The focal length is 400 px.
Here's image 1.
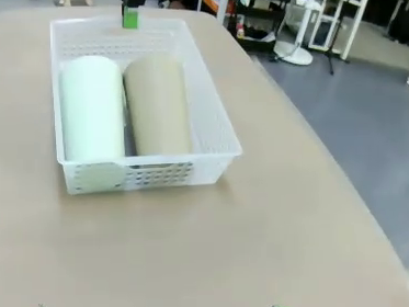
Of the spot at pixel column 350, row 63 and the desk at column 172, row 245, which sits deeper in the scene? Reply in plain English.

The spot at pixel column 350, row 63, by depth.

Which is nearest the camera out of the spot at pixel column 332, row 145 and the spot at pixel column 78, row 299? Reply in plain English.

The spot at pixel column 78, row 299, it seems.

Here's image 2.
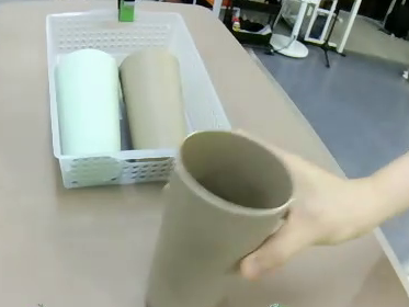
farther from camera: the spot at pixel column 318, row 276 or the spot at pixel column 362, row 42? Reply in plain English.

That would be the spot at pixel column 362, row 42.

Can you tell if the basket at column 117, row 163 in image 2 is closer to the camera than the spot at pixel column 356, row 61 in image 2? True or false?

True

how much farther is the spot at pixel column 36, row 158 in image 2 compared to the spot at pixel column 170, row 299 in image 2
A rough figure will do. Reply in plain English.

The spot at pixel column 36, row 158 in image 2 is 7 in farther back.

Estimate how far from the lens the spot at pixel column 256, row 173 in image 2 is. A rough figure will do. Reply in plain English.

Depth: 11 in.

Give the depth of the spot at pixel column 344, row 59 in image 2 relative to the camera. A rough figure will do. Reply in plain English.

About 135 in.

